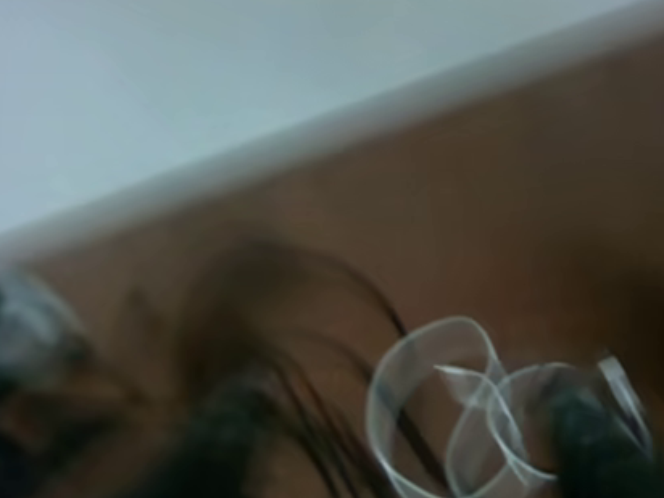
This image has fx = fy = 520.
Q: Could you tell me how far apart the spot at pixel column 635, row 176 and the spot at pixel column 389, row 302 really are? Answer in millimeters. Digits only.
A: 240
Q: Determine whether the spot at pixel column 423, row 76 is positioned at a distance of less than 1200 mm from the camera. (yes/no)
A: Yes.
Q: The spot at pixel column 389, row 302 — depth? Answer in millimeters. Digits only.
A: 468
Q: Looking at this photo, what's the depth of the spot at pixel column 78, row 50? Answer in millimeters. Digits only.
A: 596
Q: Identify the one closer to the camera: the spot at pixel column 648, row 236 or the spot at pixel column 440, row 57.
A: spot at pixel column 648, row 236
